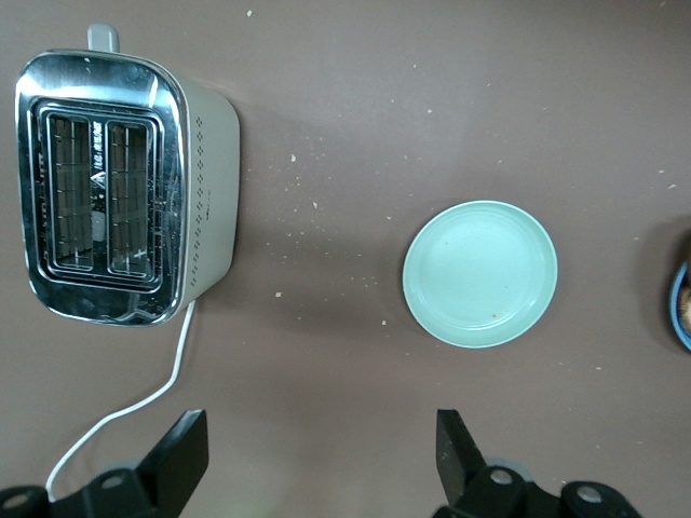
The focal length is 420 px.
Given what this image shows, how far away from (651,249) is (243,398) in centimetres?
60.3

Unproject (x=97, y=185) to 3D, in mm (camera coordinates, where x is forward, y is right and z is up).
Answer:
(371, -224, 70)

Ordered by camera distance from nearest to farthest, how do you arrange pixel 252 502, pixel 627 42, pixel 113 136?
pixel 113 136
pixel 627 42
pixel 252 502

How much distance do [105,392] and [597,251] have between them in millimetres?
733

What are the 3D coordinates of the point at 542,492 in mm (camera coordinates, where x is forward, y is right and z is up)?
(106, 50, -59)

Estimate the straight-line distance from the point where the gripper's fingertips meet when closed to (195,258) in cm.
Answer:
30.1

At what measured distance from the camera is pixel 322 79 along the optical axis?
51.4cm

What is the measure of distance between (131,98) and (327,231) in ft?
0.906

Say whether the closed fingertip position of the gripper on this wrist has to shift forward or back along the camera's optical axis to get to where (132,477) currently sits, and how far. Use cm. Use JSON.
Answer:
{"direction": "back", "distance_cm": 5.6}

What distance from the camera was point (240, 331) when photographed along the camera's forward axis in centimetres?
59.7

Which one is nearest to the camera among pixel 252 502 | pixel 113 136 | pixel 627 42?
pixel 113 136

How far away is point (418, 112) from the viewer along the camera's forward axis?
1.703 feet

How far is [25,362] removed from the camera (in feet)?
2.041

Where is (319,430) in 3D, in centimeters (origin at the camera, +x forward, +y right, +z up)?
(62.9, -4.5, -25.1)

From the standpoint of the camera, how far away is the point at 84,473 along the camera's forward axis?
664 mm

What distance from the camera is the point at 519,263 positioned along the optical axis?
0.552 metres

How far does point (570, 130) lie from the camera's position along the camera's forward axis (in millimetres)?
516

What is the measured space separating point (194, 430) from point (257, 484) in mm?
601

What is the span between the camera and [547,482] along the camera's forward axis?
0.636m

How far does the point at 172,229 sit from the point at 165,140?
0.256 ft

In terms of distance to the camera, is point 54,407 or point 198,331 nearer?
point 198,331

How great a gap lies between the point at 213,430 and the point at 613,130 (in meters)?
0.692

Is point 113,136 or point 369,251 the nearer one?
point 113,136

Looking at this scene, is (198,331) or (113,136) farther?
(198,331)

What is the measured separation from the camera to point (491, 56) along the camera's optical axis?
0.500 meters

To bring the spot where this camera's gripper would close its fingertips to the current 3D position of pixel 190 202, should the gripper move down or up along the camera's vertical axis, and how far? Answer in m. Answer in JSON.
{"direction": "up", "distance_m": 0.119}

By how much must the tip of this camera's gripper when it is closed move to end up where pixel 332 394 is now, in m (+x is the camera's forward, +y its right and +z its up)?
(0.450, -0.015, -0.130)
